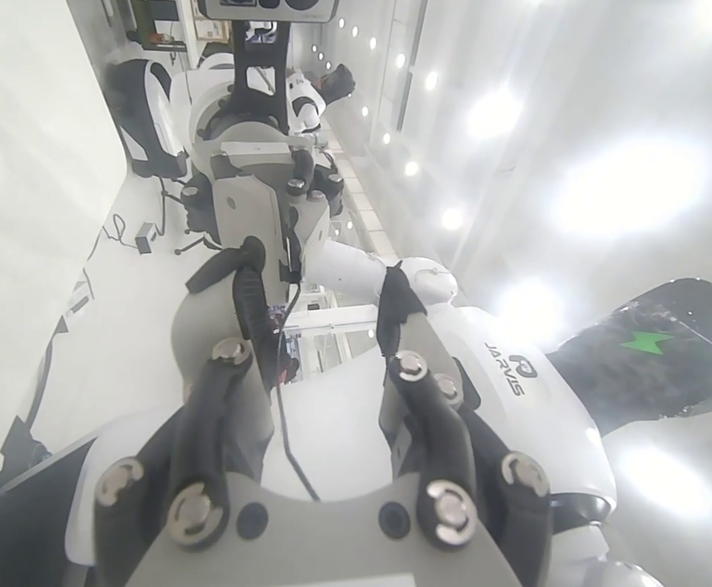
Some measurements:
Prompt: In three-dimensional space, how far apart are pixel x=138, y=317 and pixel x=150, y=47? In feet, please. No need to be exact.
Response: 7 ft

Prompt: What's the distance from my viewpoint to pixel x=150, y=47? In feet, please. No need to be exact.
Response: 8 ft

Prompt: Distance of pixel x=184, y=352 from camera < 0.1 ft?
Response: no

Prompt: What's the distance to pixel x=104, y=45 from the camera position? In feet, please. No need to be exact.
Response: 6 ft

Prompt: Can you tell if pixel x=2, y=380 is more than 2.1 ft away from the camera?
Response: no

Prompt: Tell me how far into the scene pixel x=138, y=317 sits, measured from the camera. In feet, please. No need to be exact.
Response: 7 ft

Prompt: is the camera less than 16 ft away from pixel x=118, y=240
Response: yes

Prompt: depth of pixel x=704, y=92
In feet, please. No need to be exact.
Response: 10 ft

